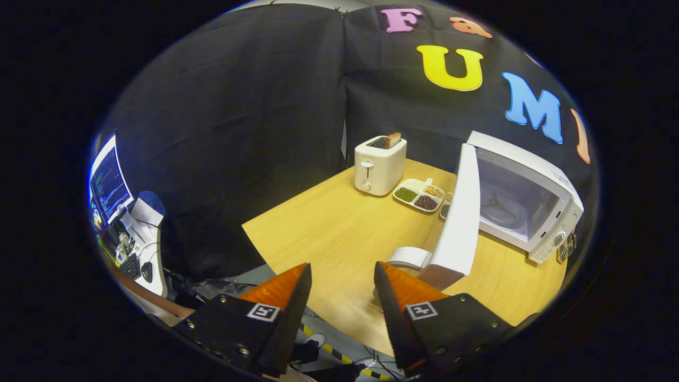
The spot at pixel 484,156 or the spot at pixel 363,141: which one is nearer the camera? The spot at pixel 484,156 is in front.
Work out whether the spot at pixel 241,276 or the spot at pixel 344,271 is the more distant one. The spot at pixel 241,276 is further.
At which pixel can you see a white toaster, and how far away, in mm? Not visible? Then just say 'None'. 379,165, 482 millimeters
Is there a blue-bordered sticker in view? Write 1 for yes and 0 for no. 0
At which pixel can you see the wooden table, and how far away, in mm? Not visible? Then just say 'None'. 339,233, 429 millimeters
